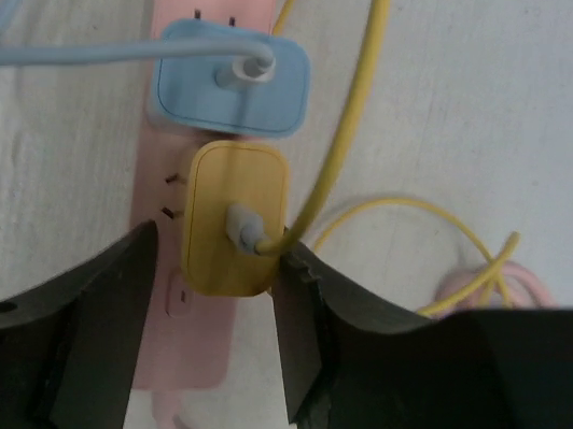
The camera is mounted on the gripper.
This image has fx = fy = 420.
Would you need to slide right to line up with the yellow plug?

yes

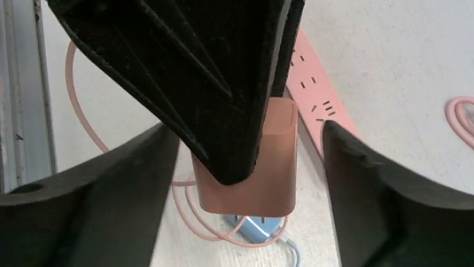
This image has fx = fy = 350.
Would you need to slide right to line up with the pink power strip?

yes

